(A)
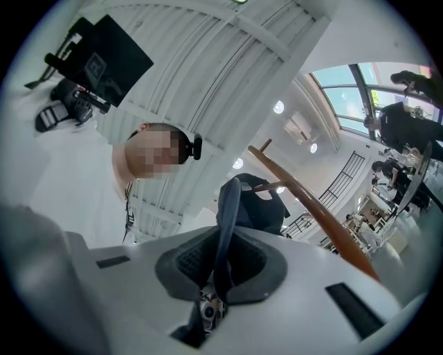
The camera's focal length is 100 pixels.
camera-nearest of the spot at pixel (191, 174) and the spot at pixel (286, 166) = spot at pixel (191, 174)
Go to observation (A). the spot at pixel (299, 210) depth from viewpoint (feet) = 19.1
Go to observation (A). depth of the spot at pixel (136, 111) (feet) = 4.3
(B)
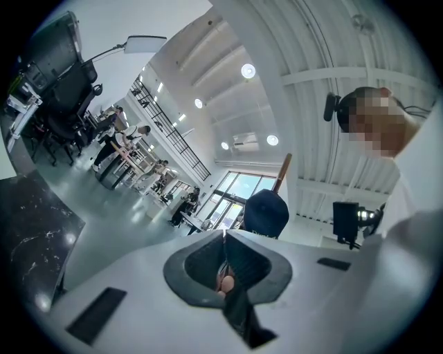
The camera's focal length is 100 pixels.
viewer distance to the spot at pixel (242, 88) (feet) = 12.9
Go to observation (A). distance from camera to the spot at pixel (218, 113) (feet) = 5.0
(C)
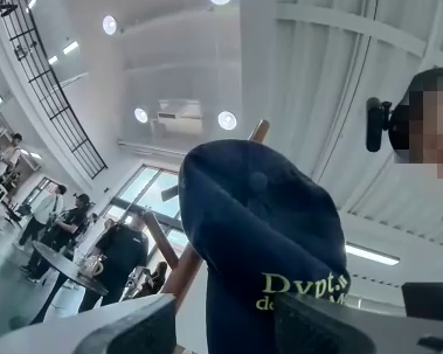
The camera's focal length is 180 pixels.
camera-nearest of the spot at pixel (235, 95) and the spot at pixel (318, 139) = spot at pixel (318, 139)
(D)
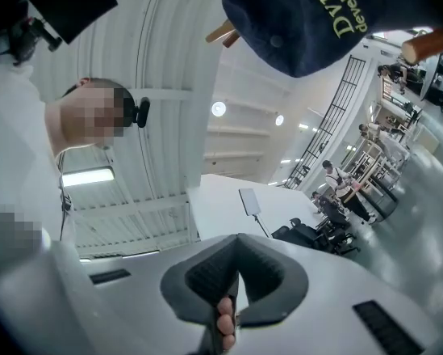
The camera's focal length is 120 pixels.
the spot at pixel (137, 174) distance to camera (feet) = 6.5
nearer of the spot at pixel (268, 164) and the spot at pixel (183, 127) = spot at pixel (183, 127)
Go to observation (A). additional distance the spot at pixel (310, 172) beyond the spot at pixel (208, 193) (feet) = 10.9
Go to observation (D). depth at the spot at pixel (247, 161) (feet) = 25.7
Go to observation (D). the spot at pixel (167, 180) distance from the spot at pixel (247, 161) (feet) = 20.5
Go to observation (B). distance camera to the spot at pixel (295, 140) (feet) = 4.6
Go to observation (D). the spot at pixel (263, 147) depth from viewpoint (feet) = 24.7
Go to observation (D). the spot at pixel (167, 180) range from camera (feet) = 7.7
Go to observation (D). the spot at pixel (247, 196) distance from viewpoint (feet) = 6.0
